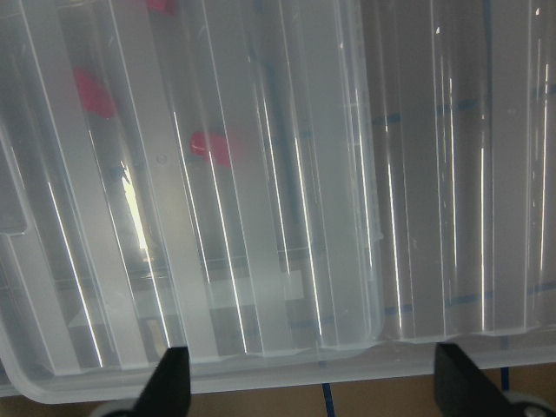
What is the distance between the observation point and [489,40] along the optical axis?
1.413ft

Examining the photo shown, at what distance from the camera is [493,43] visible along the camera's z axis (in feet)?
1.415

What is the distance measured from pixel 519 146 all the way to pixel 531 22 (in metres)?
0.132

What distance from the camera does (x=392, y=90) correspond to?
44.5 centimetres

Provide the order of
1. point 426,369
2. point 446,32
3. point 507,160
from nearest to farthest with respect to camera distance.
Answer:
point 426,369
point 446,32
point 507,160

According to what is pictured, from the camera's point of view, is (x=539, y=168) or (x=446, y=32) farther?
(x=539, y=168)

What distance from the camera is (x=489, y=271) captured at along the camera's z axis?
0.500 metres

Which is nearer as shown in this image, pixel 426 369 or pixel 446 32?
pixel 426 369

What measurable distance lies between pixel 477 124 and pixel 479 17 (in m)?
0.112

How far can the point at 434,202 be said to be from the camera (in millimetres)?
478

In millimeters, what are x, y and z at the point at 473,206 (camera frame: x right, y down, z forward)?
(227, 1, 478)

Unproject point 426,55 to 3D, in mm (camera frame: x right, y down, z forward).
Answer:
(156, -164, 436)

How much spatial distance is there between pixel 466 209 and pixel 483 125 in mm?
99

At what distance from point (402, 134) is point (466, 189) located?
103 mm

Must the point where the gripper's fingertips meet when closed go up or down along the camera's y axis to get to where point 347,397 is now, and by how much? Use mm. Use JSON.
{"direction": "down", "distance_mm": 202}

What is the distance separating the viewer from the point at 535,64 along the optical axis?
1.431ft

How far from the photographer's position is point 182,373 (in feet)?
0.450

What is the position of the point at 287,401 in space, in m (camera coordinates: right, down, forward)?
(0.005, 0.269, 0.550)

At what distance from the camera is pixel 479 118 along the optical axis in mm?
452

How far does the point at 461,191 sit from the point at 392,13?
21.6cm

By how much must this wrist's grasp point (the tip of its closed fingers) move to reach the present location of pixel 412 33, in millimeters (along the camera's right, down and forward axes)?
(128, -245, 271)

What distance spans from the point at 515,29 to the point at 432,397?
1.536ft

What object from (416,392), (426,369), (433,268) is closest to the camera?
(426,369)

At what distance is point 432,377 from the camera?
21.16 inches

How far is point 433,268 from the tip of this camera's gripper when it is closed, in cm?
38.2
